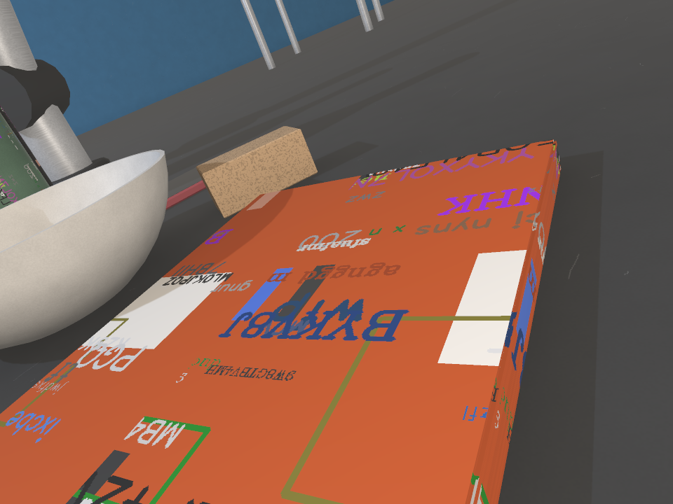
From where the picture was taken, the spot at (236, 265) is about 0.214 metres away.
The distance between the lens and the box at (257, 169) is 0.333 metres.
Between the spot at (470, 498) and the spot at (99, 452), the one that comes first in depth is the spot at (470, 498).
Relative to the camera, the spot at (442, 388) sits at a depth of 0.108 metres.
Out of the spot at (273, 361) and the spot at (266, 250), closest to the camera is the spot at (273, 361).
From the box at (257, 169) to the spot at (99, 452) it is 0.230 metres.
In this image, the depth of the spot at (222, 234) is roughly 0.259 metres.
